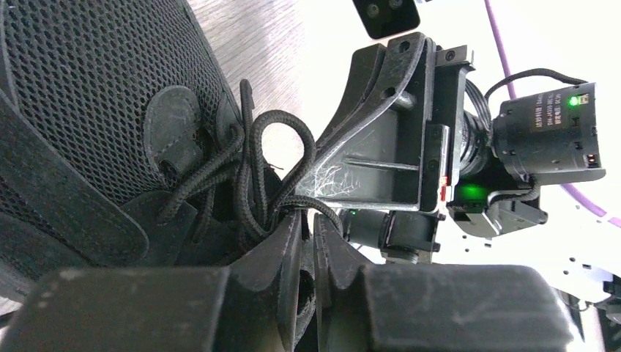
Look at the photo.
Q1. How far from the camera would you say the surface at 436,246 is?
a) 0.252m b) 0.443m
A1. b

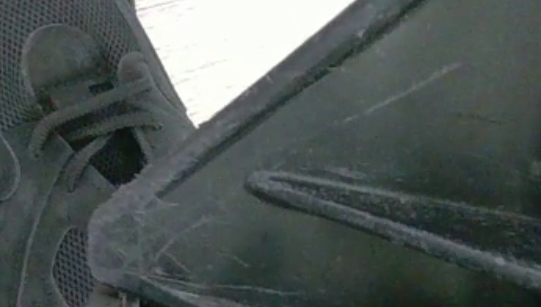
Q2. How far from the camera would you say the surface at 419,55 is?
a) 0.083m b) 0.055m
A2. a

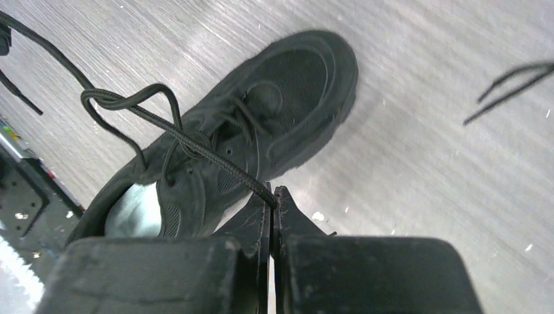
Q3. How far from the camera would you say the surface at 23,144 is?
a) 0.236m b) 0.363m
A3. b

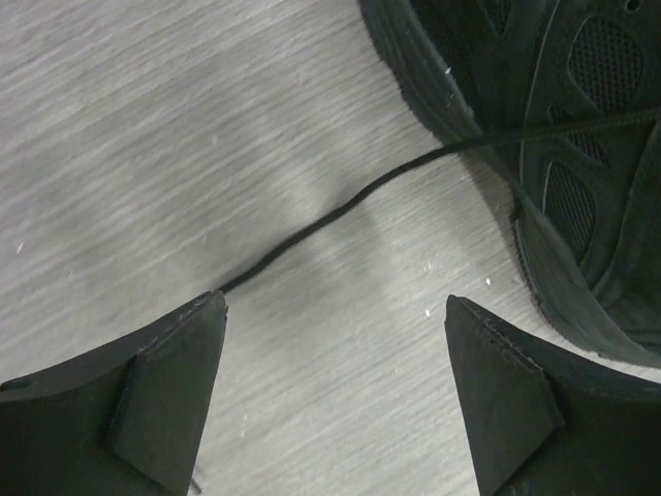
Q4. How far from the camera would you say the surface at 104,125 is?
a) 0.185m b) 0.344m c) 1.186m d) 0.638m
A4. a

